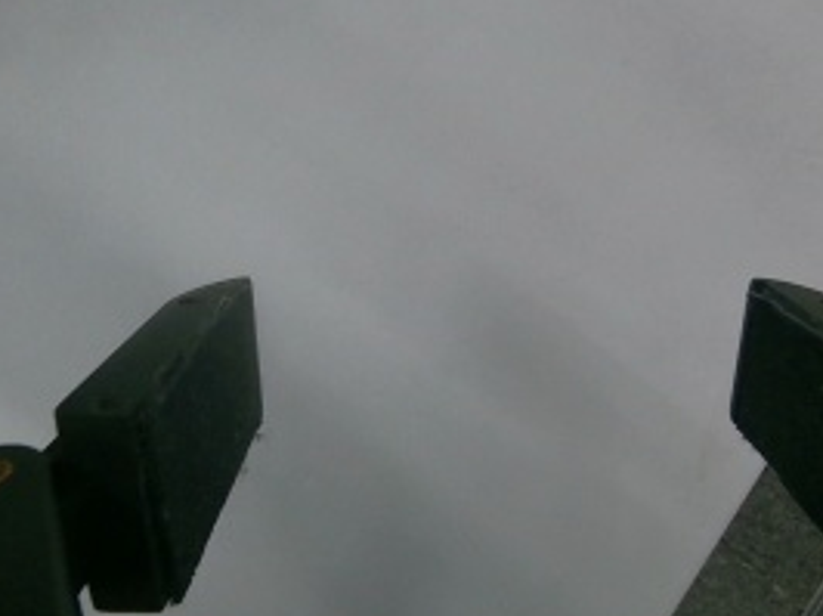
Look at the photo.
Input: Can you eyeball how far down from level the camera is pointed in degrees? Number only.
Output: 86
